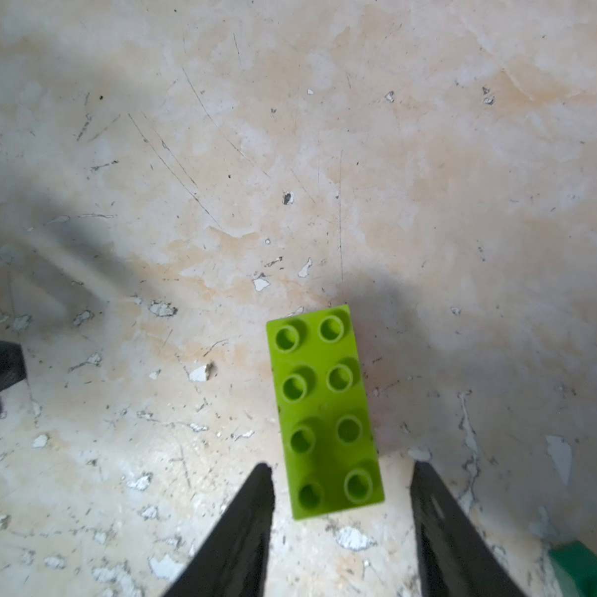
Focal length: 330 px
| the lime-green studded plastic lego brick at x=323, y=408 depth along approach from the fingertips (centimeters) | 2.1 |
